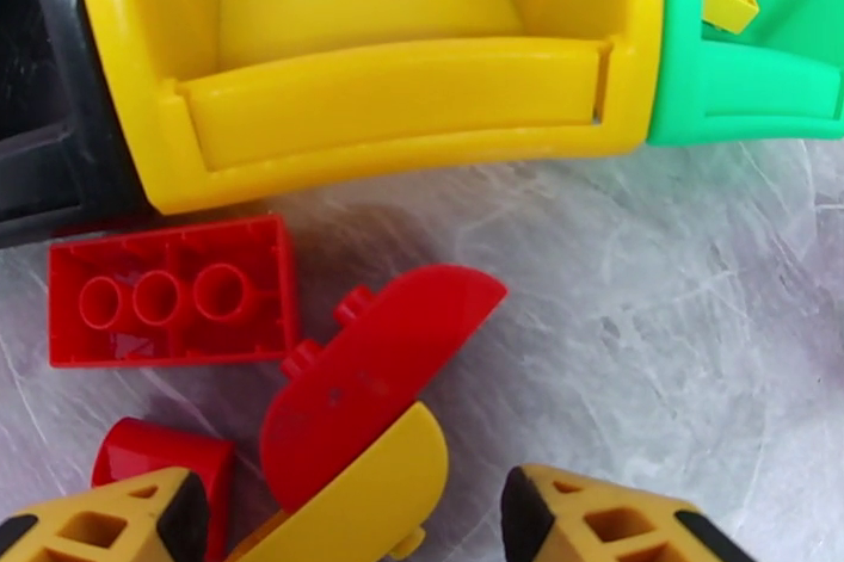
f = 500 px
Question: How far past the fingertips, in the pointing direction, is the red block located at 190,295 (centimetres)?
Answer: Around 3.6 cm forward.

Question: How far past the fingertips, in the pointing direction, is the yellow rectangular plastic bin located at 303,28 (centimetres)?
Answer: Around 10.4 cm forward.

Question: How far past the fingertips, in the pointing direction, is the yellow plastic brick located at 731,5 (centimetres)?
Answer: Around 9.9 cm forward.

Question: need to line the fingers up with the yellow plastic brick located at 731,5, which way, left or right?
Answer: The answer is right.

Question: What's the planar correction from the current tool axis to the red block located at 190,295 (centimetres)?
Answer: Shift 4.1 cm left and 2.3 cm up.

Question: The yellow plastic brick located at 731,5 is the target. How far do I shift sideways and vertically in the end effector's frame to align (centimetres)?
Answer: You'd move 14.2 cm right and 10.7 cm up.

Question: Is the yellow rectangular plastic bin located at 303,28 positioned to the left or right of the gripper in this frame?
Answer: Hmm, left.

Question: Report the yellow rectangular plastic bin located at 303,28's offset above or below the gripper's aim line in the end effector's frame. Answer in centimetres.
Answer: It's 7.8 cm up.

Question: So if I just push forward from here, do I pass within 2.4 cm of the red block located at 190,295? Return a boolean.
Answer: false

